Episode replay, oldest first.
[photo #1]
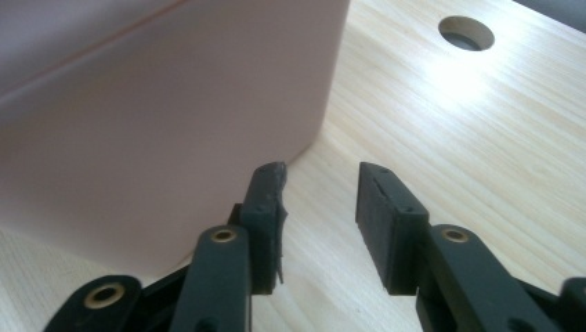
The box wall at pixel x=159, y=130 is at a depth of 0.098 m.
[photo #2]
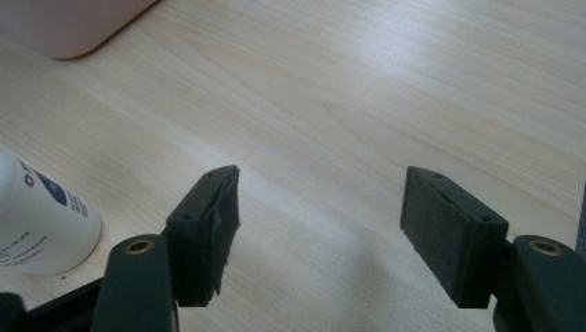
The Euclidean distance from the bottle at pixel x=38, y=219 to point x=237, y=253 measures 0.069 m.
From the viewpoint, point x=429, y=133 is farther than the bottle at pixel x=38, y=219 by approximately 0.065 m.
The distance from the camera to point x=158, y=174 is 0.142 m.
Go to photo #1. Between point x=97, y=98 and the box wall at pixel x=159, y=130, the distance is 0.023 m.
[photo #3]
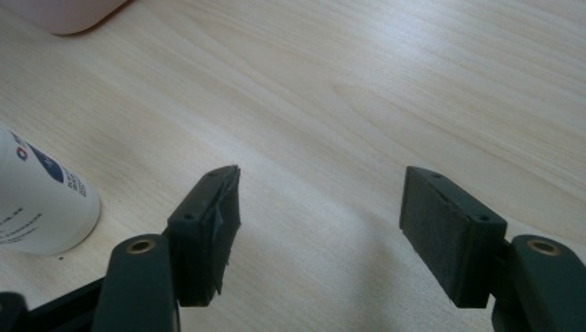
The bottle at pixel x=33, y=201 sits 0.091 m from the camera.
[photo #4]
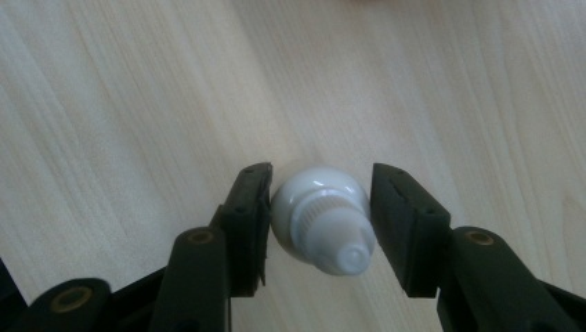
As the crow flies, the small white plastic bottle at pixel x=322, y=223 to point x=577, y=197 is 0.164 m.
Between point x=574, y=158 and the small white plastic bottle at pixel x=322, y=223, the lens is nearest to the small white plastic bottle at pixel x=322, y=223.
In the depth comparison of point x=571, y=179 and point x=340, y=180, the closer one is point x=340, y=180.
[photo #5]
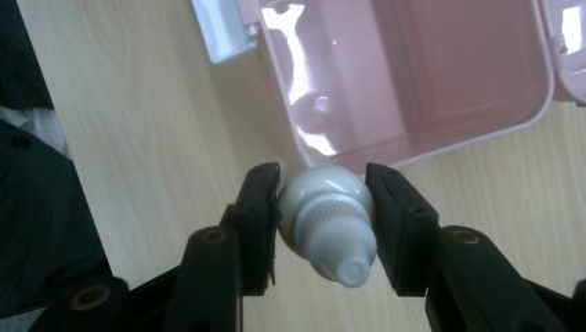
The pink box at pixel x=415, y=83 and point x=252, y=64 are 0.162 m apart.
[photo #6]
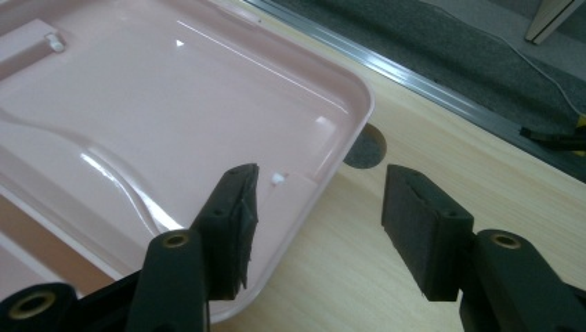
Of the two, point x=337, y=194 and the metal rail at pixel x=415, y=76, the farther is the metal rail at pixel x=415, y=76.
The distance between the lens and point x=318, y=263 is 0.238 m.
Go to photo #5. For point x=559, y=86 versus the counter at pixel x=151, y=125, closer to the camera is point x=559, y=86.
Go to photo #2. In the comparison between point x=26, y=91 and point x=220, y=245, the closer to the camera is point x=220, y=245.
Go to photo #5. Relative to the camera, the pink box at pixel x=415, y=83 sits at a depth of 0.299 m.
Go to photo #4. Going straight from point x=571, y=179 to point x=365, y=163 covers 0.110 m.
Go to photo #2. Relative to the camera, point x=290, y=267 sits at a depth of 0.125 m.
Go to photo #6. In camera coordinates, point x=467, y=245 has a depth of 0.070 m.
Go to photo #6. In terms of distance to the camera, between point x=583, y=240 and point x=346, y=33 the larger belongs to point x=346, y=33.
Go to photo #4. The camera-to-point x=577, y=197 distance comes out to 0.156 m.
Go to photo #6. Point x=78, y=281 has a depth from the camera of 0.221 m.
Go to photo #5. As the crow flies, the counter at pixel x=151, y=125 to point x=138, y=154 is 0.028 m.
